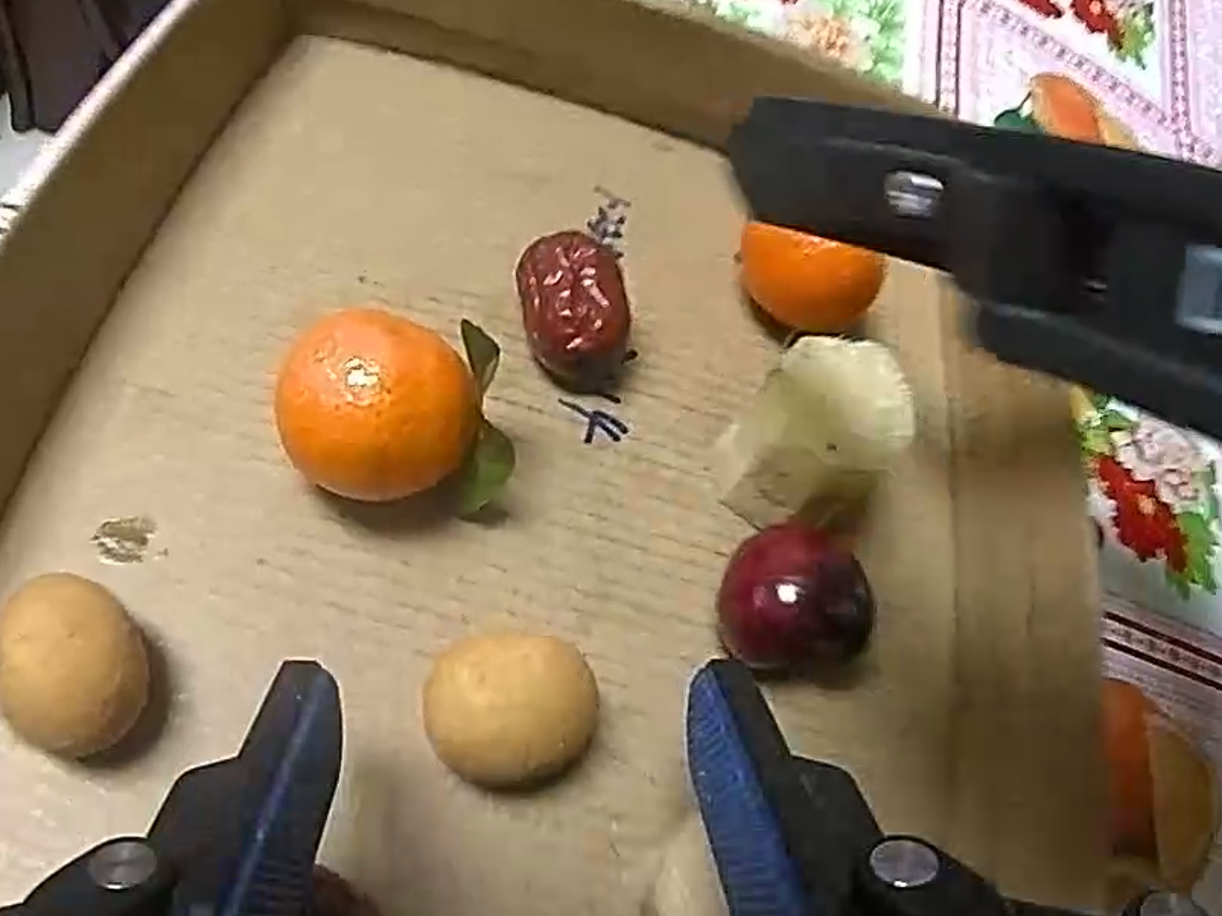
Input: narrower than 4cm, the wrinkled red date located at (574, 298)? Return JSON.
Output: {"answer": true}
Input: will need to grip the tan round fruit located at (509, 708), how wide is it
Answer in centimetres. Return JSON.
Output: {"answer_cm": 2.8}
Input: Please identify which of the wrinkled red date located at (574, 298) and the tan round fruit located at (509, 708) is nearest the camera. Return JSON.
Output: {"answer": "tan round fruit"}
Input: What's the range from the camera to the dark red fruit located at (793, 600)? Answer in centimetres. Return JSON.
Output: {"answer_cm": 15.5}
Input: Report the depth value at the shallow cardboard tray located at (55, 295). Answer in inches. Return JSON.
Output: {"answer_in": 6.5}
